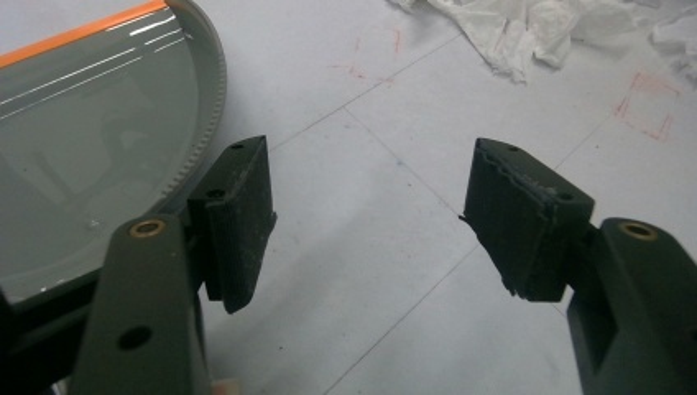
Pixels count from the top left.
What's the straight distance from the scraps near (535, 28) over to the dustpan near (91, 157)? Round it.
10 inches
The dustpan near (91, 157) or the scraps near (535, 28): which one is farther away from the camera?
The scraps
Is the point at (219, 269) nearer the camera than the point at (288, 102), or is it the reverse?
The point at (219, 269)
How distant is the point at (291, 28) from the point at (604, 30)? Round it.
8 inches
Estimate depth: the point at (395, 262). Round it.
6 inches
How far is the point at (604, 30) from where the picture was taken? Round it.
9 inches
Give the depth of the point at (32, 223) relative to the camera. Round it.
6 inches
Where along the depth axis is the point at (291, 28), counting from the camera? Round it.
8 inches
